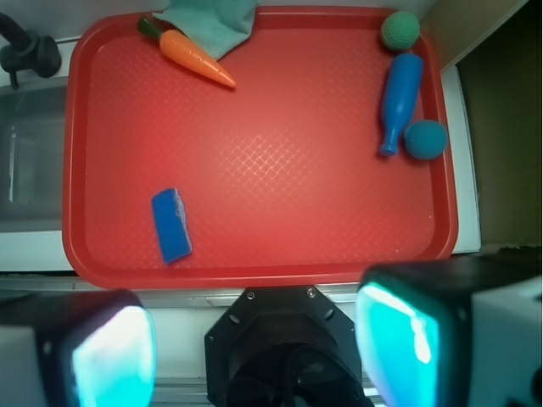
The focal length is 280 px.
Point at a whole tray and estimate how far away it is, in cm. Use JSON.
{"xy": [254, 160], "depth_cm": 29.3}
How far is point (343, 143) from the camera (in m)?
0.297
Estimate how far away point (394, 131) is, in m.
0.280
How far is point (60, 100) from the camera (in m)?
0.292
